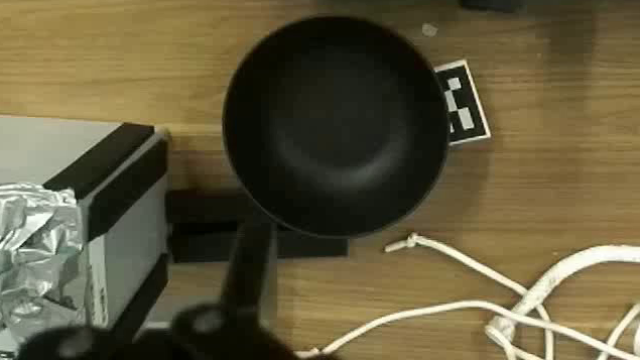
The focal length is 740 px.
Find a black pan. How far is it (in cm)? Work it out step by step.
Location: (336, 125)
Edges: (223, 127), (448, 127)
Size in the image = 448 - 223 = 225 px
Real size ≈ 17.4 cm
Distance from the camera = focal length * real size / size in the image = 740 * 17.4 / 225 = 57.2 cm
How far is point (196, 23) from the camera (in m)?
0.619
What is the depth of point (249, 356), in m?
0.105
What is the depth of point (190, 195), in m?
0.647
